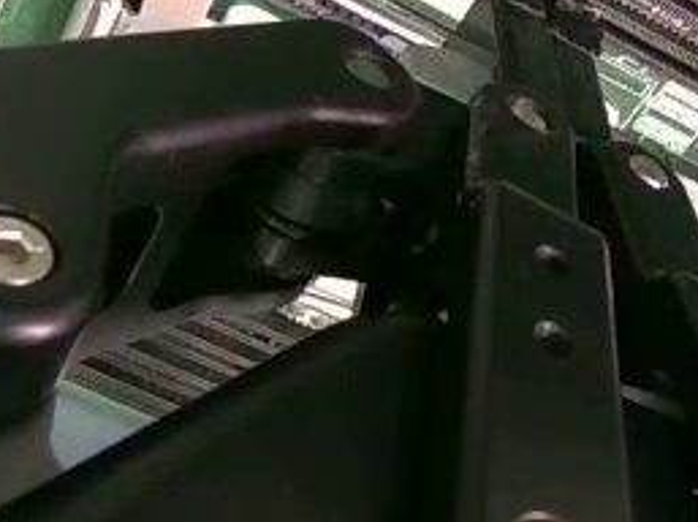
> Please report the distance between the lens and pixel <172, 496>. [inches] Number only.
2.7
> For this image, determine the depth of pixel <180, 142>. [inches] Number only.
3.6
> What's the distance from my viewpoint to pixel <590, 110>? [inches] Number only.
5.2
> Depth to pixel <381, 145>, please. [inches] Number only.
4.2
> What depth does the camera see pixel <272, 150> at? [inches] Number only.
4.0
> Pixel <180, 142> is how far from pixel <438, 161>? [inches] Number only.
1.3
